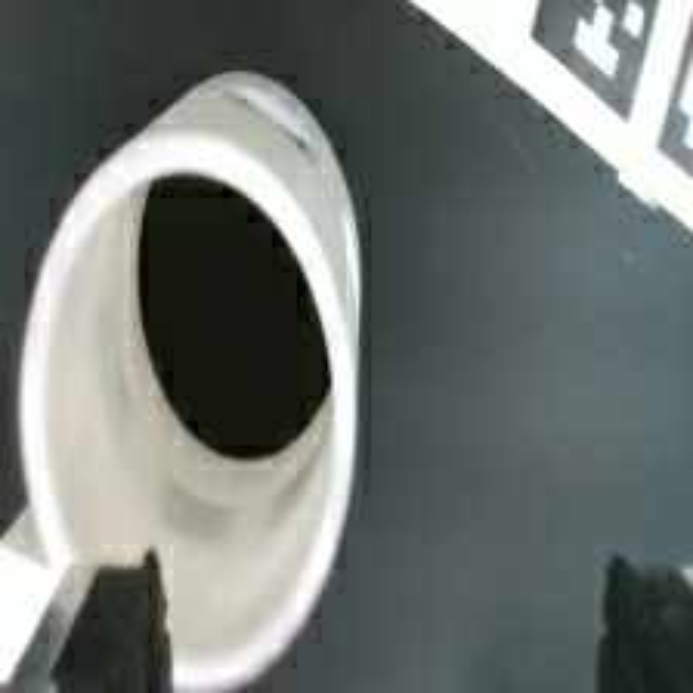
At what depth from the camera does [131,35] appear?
175mm

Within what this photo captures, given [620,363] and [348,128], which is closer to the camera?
[348,128]

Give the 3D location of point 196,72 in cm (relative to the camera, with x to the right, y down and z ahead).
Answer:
(-5.7, -5.5, 17.9)

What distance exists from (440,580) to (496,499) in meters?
0.031

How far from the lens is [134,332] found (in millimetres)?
177

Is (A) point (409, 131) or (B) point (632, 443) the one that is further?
(B) point (632, 443)

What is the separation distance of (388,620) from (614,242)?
0.130m

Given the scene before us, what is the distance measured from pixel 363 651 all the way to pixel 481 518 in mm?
60

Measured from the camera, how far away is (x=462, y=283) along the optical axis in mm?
198

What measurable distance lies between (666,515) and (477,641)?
0.091m

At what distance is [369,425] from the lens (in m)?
0.200

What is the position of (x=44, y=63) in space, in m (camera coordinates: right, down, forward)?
(-0.108, -0.055, 0.173)

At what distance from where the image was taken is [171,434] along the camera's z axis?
0.606 ft

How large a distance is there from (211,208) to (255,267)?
0.065ft

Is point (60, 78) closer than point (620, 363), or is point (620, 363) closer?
point (60, 78)

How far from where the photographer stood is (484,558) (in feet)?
0.695

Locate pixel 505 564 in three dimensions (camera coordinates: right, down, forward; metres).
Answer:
(0.067, 0.055, 0.213)

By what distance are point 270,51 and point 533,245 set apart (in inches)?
4.44

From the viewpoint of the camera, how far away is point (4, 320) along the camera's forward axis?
0.590 ft

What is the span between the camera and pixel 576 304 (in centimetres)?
20.5

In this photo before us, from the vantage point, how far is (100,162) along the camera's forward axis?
178 mm
